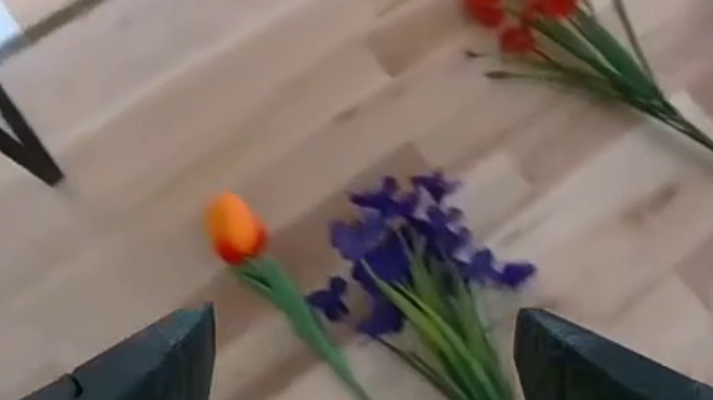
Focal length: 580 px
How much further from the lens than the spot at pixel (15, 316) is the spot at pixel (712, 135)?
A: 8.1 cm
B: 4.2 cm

A

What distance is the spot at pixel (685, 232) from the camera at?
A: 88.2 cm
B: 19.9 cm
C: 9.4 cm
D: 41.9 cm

D

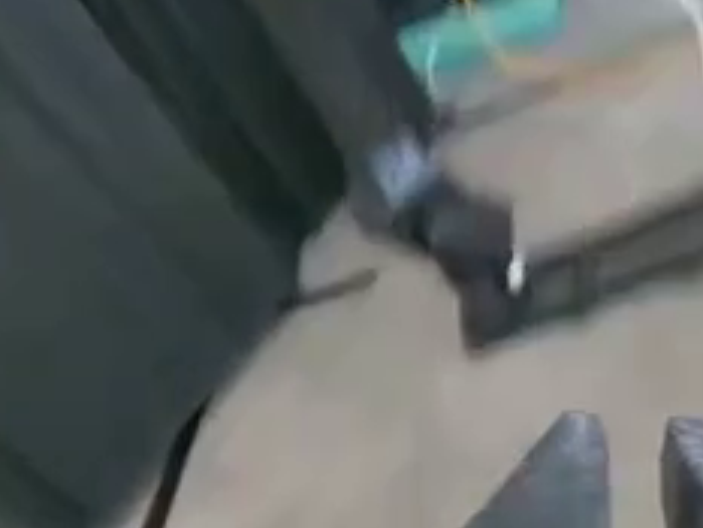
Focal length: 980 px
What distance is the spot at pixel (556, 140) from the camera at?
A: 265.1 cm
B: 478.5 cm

A

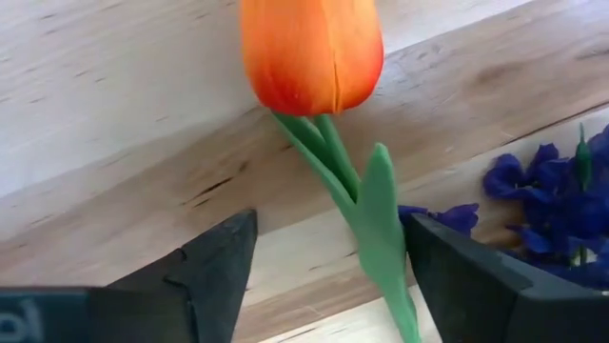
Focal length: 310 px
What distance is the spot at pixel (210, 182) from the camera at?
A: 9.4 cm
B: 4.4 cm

A

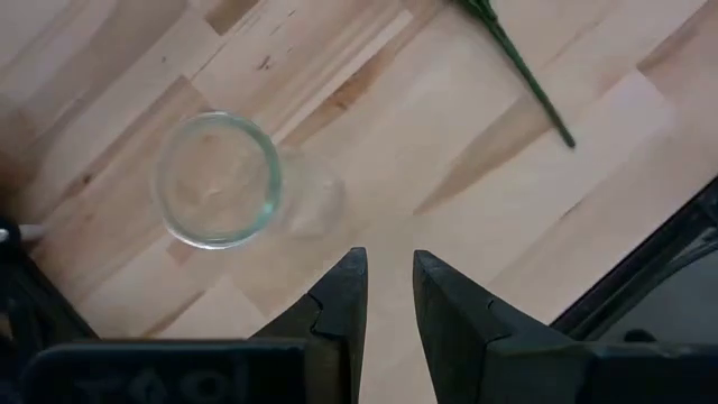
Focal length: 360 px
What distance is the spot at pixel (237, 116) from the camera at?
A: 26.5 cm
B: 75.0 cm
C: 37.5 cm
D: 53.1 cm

A

